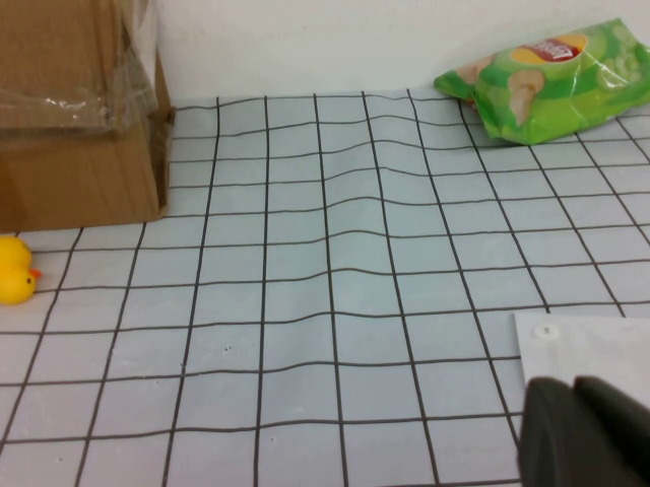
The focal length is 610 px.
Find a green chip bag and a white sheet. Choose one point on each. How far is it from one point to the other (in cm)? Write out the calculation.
Green chip bag: pixel (547, 82), depth ≈ 56.3 cm
White sheet: pixel (588, 346), depth ≈ 42.2 cm
Offset across the image ≈ 22.1 cm
Depth offset = 56.3 − 42.2 = 14.1 cm
Distance = √(offset across the image² + depth offset²) = √(22.1² + 14.1²) = 26.2 cm
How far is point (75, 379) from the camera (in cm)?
40.4
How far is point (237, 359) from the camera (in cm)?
41.5
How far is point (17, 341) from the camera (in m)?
0.43
